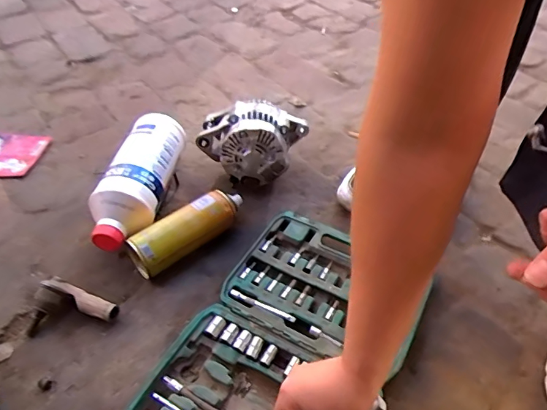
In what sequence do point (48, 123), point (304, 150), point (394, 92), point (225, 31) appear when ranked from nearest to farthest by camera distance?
point (394, 92)
point (304, 150)
point (48, 123)
point (225, 31)

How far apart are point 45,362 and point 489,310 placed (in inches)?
23.50

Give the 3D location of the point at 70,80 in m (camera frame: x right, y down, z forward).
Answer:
(-0.513, -0.315, 1.132)

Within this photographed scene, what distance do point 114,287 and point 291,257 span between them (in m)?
0.26

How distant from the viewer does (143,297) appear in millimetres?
640

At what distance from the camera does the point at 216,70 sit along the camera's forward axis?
109.4 cm

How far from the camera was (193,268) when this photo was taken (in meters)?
0.68

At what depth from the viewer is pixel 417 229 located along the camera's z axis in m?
0.33

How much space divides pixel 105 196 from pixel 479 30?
1.849 ft

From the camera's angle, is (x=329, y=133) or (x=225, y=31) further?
(x=225, y=31)

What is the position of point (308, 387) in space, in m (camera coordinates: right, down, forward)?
(0.033, 0.171, 0.418)

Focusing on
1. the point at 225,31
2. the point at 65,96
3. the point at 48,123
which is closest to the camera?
the point at 48,123

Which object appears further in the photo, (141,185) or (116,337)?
(141,185)

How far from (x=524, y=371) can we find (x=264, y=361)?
0.32m

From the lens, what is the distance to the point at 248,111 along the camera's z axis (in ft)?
2.45

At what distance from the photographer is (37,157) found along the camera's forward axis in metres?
0.90

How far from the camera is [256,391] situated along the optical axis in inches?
20.86

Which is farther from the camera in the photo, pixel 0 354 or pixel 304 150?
pixel 304 150

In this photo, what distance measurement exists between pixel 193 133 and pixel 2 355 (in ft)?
1.67

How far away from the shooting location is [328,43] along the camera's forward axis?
113.3 centimetres

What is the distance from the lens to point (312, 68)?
1.06 m

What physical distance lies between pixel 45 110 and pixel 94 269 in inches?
21.45

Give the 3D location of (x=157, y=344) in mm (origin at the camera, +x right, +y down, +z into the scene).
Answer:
(-153, 185, 592)
